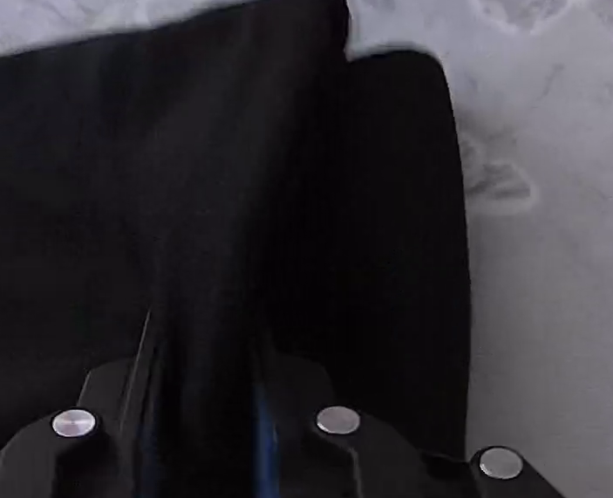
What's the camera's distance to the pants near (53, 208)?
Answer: 168 mm.
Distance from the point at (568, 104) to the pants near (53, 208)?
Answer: 202 mm.
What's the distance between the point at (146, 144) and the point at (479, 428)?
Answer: 138 mm.
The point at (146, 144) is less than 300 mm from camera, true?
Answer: Yes.
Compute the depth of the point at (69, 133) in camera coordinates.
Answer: 178 mm.
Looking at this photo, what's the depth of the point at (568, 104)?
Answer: 198 mm.
